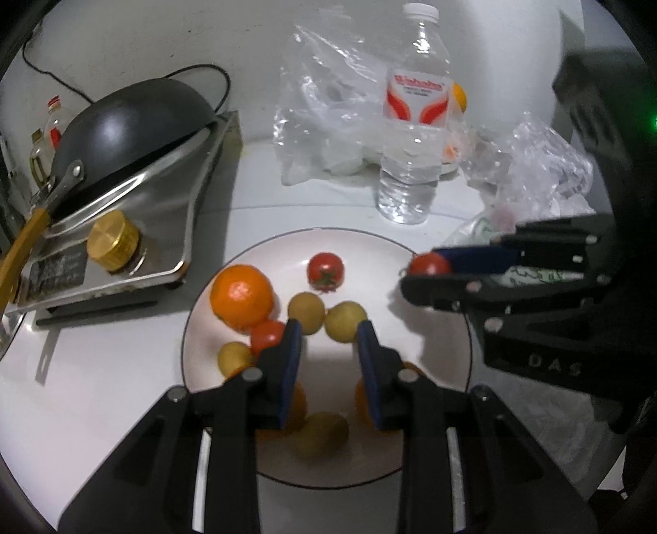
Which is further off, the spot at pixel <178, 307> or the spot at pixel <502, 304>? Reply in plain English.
The more distant is the spot at pixel <178, 307>.
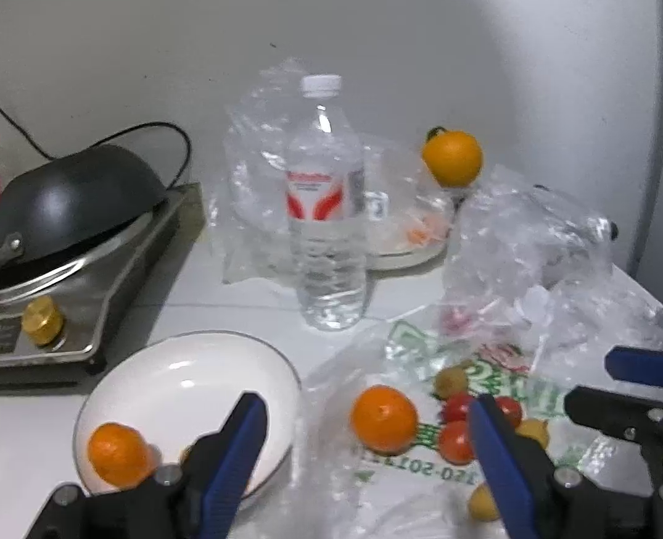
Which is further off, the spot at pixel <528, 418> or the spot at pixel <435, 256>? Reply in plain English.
The more distant is the spot at pixel <435, 256>.
